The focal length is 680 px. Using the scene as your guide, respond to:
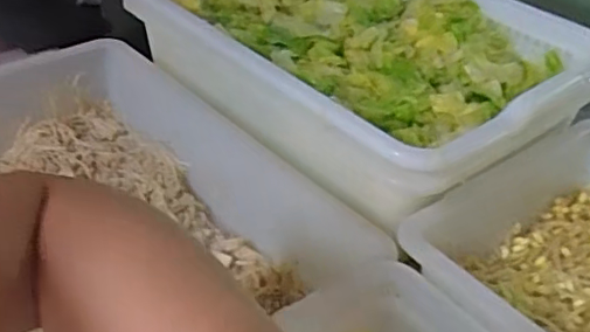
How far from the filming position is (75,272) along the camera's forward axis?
29.8 centimetres

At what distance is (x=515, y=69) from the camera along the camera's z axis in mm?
665

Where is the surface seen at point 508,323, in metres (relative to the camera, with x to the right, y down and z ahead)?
(0.136, 0.100, 0.443)

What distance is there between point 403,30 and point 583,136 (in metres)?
0.215

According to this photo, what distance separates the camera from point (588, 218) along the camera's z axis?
619 mm

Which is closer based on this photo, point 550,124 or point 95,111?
point 550,124

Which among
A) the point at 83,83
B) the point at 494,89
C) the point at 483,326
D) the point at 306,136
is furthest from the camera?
the point at 83,83

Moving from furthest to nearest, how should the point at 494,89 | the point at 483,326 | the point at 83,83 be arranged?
the point at 83,83 > the point at 494,89 > the point at 483,326

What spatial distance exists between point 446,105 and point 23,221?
42.6cm

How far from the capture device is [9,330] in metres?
0.310

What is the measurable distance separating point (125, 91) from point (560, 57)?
17.85 inches

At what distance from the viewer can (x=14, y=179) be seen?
1.067ft

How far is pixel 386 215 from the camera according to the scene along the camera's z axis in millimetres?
530

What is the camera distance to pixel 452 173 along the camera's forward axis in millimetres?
495

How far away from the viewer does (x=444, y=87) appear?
673 millimetres

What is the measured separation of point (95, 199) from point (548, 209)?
1.482 feet

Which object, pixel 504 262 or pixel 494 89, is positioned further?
pixel 494 89

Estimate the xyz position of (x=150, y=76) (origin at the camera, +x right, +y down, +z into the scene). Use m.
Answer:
(-0.150, -0.092, 0.689)

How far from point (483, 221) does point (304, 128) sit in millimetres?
169

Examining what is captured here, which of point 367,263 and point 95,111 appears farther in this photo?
point 95,111

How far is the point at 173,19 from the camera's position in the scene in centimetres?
65.3

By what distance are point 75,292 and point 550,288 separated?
0.393 meters

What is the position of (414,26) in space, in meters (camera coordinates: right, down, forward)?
(0.129, -0.152, 0.737)
